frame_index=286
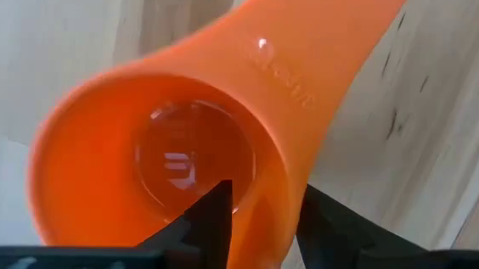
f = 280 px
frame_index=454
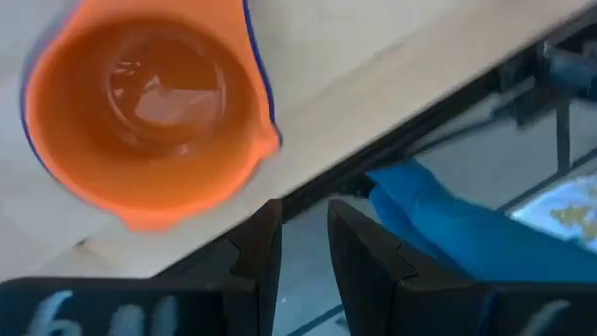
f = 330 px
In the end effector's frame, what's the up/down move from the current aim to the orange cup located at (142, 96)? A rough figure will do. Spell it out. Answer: up three centimetres
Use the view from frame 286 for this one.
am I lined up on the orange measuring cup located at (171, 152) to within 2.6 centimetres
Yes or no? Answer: no
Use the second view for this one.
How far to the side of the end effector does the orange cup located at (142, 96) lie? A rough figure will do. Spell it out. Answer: left eight centimetres
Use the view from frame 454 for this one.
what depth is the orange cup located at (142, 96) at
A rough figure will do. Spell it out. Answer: sixteen centimetres
